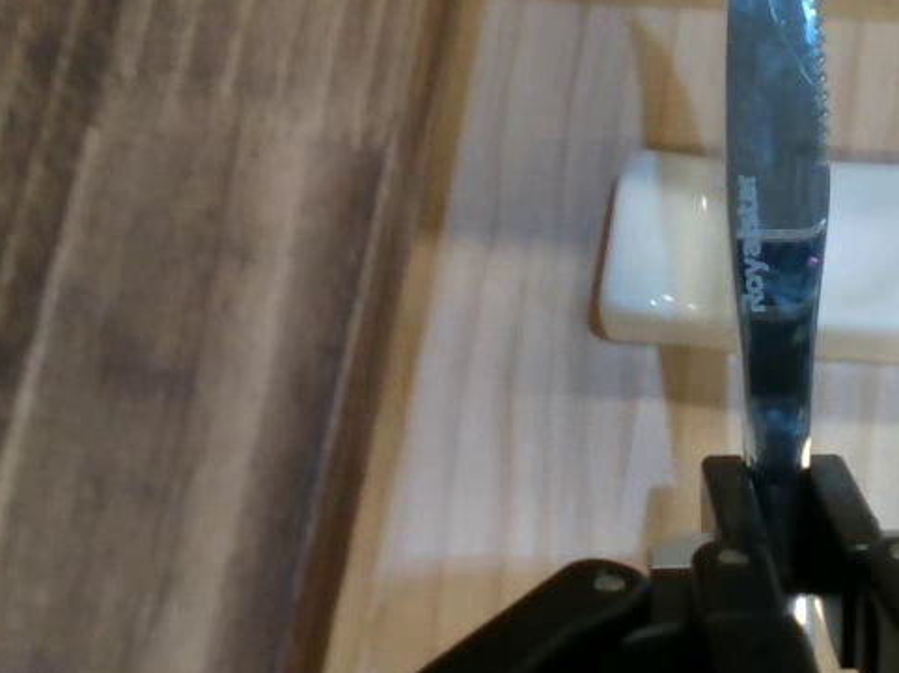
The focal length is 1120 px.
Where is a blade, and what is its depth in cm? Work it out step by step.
Pixel: (778, 174)
Opposite edges: (728, 179), (827, 179)
Apparent size = 827 − 728 = 99 px
Real size ≈ 1.3 cm
Distance from the camera = focal length × real size / apparent size = 1120 × 1.3 / 99 = 14.7 cm
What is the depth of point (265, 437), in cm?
16.2
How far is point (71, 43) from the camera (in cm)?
18.4
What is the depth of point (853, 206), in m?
0.257
